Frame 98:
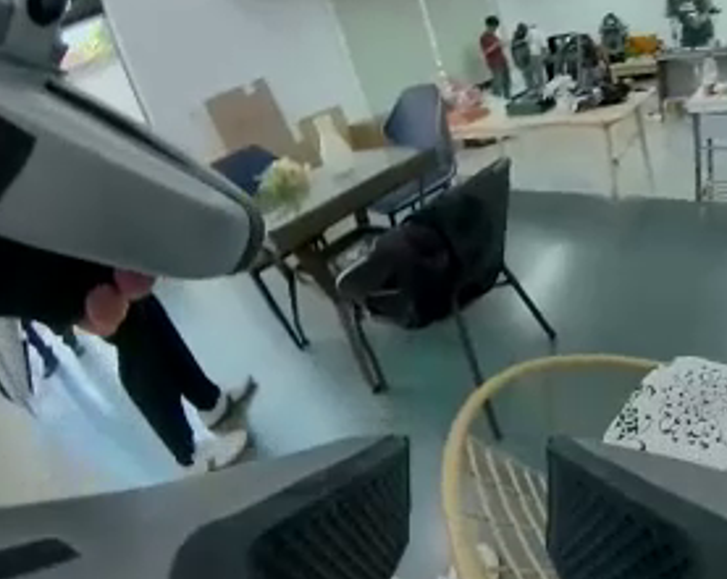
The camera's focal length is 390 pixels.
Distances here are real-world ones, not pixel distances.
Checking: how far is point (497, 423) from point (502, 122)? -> about 1.91 m
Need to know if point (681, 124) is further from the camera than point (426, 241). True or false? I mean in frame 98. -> true
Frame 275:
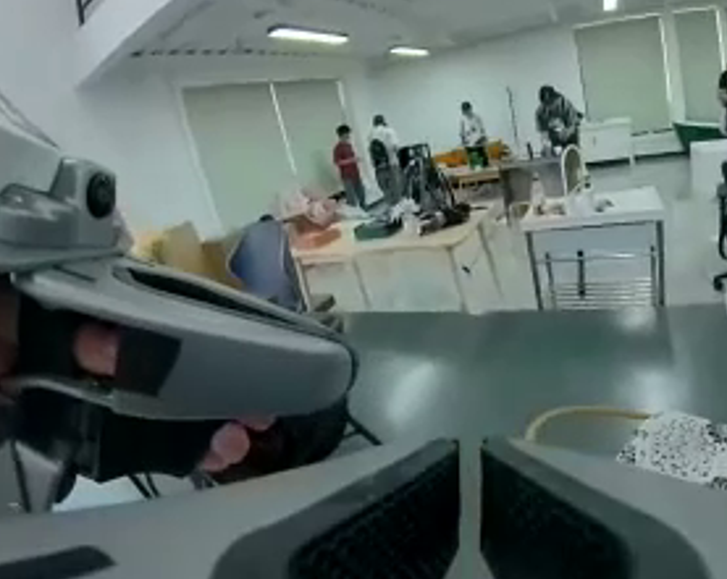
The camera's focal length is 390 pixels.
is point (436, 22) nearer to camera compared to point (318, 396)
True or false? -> false
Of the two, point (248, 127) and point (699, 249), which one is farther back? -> point (248, 127)
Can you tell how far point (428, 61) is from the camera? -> about 5.44 m
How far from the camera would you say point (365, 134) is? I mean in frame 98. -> about 4.65 m
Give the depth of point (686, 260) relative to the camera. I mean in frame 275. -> about 2.35 m
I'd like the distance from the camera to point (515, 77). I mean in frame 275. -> about 5.00 m
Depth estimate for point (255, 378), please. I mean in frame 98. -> about 1.77 m
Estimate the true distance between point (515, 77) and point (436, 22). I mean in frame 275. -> about 1.41 m
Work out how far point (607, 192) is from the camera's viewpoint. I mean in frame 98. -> about 1.89 m
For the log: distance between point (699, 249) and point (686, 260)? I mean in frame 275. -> about 0.23 m
